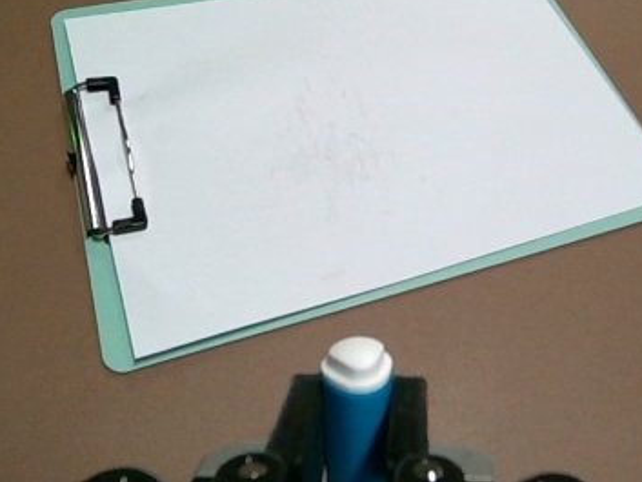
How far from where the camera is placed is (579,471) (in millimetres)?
298

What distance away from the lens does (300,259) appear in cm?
33.8

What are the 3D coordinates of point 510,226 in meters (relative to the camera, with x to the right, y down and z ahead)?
(0.097, -0.007, 0.355)

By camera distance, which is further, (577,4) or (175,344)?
(577,4)

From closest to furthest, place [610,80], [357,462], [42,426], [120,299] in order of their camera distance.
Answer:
[357,462] < [42,426] < [120,299] < [610,80]

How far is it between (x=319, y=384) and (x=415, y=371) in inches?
6.57

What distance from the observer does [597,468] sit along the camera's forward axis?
11.78 inches

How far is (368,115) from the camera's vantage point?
386 mm

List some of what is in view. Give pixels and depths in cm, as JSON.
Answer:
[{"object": "blue marker", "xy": [357, 453], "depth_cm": 14.9}]

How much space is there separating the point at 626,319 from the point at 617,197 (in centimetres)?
7.2

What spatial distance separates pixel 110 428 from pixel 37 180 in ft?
0.423

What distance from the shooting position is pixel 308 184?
1.181 ft

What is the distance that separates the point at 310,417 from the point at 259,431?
16.3 cm

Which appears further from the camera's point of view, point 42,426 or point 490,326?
point 490,326

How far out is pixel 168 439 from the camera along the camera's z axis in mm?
298

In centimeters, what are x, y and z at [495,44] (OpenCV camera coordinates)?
(10.9, -12.2, 42.1)

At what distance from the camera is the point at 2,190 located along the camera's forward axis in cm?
35.1

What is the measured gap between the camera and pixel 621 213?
36.4cm
